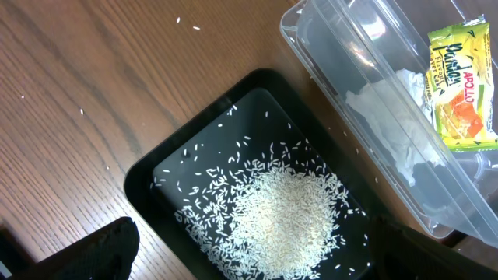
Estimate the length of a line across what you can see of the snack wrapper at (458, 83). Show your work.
Physical span: about 13.0 cm
Opposite edges: (454, 25), (464, 150)
Span in the image = sqrt((464 - 454)^2 + (150 - 25)^2) = 125 px
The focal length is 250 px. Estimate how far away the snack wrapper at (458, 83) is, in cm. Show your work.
Depth = focal length * physical span / span in the image = 250 * 13.0 / 125 = 26.0 cm
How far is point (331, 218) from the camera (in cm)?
29.1
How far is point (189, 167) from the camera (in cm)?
27.2
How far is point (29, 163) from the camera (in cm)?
25.4
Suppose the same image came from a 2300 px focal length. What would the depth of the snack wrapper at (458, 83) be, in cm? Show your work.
Depth = focal length * physical span / span in the image = 2300 * 13.0 / 125 = 239.2 cm
